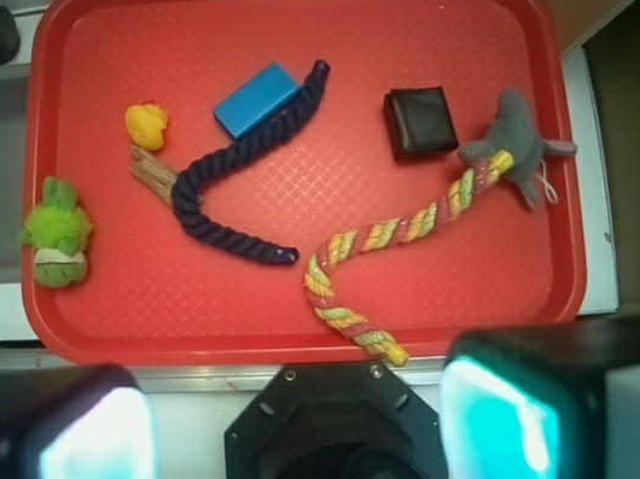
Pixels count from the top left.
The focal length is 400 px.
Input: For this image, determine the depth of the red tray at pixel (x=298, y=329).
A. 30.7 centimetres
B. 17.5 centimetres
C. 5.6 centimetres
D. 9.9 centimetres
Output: A
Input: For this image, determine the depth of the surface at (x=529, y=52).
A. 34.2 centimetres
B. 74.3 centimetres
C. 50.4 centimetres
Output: A
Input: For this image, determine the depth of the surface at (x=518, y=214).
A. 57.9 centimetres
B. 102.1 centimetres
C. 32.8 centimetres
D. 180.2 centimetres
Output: C
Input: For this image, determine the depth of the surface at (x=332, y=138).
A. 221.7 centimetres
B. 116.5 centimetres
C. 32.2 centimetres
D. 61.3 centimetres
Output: C
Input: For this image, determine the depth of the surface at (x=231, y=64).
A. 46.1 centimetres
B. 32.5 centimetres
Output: B
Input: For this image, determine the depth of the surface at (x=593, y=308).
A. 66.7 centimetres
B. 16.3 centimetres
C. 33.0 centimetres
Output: C
